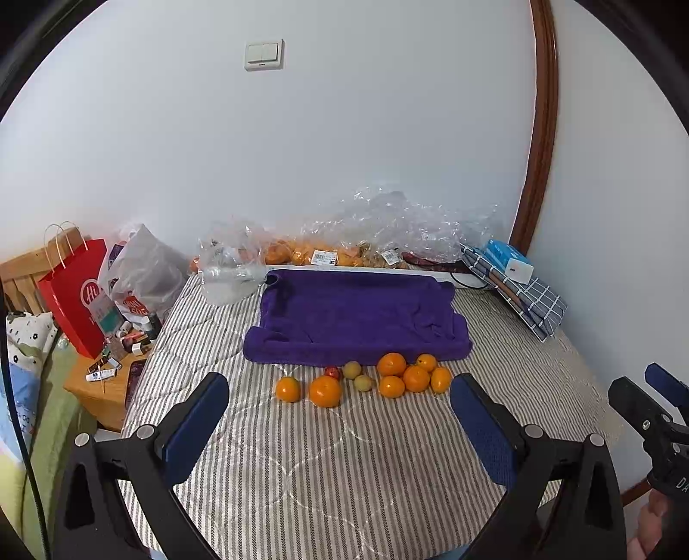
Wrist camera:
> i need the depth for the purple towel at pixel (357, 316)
47.7 cm
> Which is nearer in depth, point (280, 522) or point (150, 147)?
point (280, 522)
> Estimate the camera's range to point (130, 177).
48.7 cm
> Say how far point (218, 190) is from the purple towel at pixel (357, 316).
45.9 cm
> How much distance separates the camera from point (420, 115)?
51.8 cm
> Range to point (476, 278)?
58.9 cm
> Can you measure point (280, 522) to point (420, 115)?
80.4 cm
